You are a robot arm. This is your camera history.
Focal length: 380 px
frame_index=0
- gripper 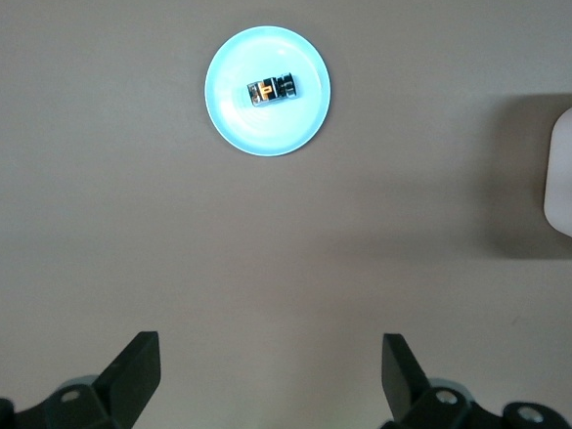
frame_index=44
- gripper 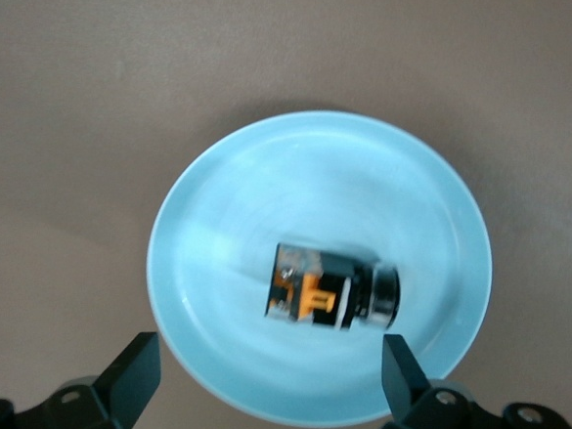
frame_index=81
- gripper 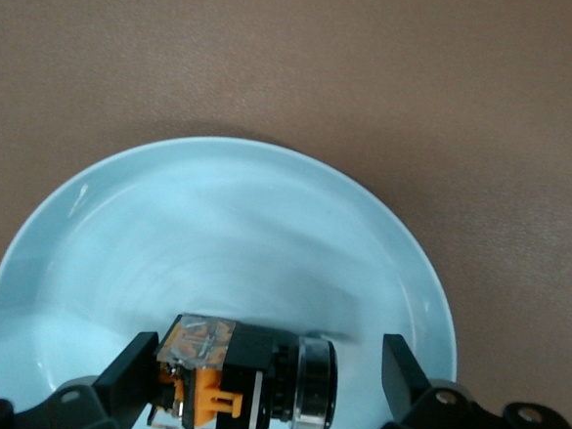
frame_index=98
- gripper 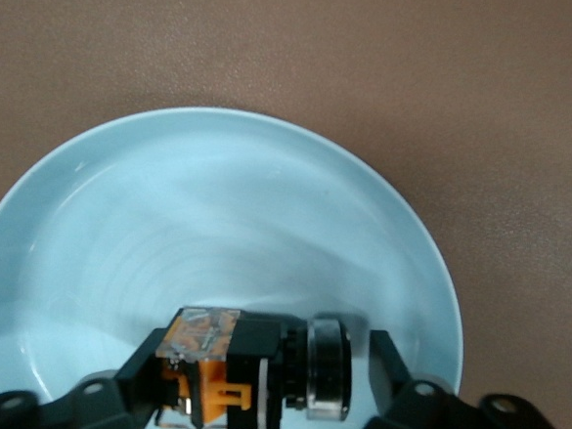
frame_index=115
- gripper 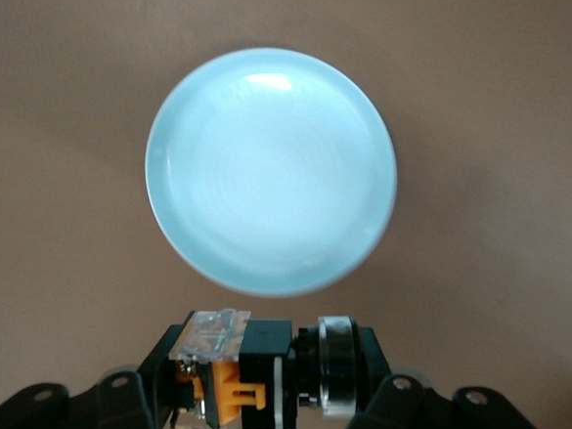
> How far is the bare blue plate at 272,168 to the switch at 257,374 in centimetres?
Roughly 18.9 centimetres.
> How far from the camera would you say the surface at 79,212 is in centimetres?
Roughly 31.7 centimetres.
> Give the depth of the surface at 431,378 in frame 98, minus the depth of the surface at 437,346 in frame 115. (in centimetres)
-19.0 centimetres.
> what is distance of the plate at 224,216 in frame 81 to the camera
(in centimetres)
Roughly 15.3 centimetres.
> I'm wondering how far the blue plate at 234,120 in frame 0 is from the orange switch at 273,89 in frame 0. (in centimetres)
Roughly 8.0 centimetres.
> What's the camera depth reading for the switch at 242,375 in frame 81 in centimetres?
Roughly 13.3 centimetres.
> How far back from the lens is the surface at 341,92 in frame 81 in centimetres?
Roughly 14.5 centimetres.
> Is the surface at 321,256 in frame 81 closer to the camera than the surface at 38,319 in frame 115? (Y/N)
Y.
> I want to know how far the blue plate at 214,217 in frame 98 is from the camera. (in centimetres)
Roughly 14.6 centimetres.
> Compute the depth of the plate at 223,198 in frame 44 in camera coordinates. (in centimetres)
Roughly 20.9 centimetres.
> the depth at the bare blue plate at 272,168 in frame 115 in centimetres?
Roughly 29.1 centimetres.
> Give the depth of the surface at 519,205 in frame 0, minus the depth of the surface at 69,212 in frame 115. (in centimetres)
26.6 centimetres.
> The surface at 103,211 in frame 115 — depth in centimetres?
Roughly 31.5 centimetres.
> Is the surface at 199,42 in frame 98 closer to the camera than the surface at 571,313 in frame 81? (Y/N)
Y.
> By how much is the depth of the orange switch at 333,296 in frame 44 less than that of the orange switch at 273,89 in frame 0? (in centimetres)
34.7 centimetres.
